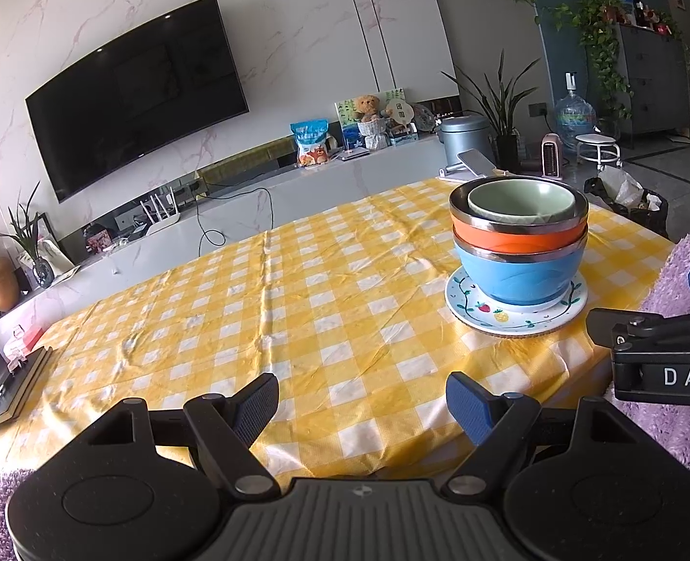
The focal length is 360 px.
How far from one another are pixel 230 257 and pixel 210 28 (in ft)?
4.716

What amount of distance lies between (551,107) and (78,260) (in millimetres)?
3209

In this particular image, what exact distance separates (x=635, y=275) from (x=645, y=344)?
296 mm

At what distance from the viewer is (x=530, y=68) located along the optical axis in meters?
1.838

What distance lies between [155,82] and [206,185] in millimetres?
641

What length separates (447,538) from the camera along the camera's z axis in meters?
0.044

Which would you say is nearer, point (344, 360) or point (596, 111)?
point (344, 360)

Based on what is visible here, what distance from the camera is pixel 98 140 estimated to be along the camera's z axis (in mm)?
1459

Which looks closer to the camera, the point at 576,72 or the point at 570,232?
the point at 570,232

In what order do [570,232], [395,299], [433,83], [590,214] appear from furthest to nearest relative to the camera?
[433,83] > [590,214] > [395,299] > [570,232]

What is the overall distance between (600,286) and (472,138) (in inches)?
54.85

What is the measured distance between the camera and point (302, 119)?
1.752m

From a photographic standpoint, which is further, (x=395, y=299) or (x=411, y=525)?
(x=395, y=299)

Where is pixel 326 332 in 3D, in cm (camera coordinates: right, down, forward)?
(-1.9, 5.5, 37.8)

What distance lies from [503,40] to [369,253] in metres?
2.103

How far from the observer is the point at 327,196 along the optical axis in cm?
171.1

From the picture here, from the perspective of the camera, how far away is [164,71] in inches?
55.17

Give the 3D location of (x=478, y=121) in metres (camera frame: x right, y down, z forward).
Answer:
(0.606, -0.739, 1.476)

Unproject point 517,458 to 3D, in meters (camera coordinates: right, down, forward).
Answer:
(0.038, 0.039, 0.067)

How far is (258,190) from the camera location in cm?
163.4

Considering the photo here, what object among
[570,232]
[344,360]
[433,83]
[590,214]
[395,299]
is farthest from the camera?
[433,83]

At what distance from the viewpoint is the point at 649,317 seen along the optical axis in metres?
0.102

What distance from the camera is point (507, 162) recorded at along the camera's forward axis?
6.021 feet
